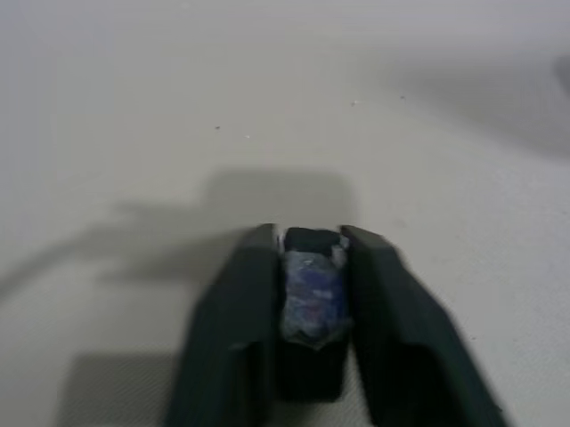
Measured point to point, the surface at (272, 231) and the surface at (95, 387) are 6 centimetres apart.
Relative to the camera, the surface at (272, 231) sits at a depth of 9 centimetres.
In this image, the depth of the surface at (264, 176) is roughly 11 centimetres.
Measured in 3D, the distance from the surface at (20, 262) to the surface at (456, 245) is 13 centimetres.
The surface at (95, 387) is at a depth of 8 centimetres.
For the surface at (456, 245) versus the surface at (371, 290), closer to the camera is the surface at (371, 290).
As the crow flies, the surface at (264, 176) to the surface at (525, 303) is 9 centimetres.
The depth at the surface at (20, 262) is 10 centimetres.
